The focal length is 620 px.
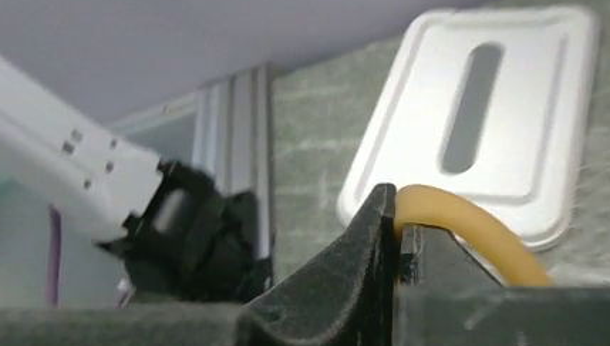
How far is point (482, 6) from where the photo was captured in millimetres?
692

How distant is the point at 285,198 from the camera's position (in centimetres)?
64.1

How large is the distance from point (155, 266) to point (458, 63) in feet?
1.157

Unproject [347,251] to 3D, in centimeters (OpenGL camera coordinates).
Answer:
(0.7, -1.3, -10.4)

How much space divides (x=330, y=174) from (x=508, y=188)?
19.0 cm

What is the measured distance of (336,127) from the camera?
0.672 m

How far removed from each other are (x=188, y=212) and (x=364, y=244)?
0.402 meters

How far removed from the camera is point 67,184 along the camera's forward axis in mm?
449

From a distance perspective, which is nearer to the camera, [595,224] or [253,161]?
[595,224]

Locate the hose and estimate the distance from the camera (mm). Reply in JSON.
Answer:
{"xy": [465, 219], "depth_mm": 114}

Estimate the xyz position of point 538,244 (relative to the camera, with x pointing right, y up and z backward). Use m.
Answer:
(0.188, -0.059, -0.479)

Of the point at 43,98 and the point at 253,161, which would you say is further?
the point at 253,161

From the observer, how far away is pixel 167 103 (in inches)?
32.06

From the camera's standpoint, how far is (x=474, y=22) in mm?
656

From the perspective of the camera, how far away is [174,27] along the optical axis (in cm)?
73.5

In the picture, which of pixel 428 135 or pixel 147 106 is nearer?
pixel 428 135

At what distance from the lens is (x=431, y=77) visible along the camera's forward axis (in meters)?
0.632

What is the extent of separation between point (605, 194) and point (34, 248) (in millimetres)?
598
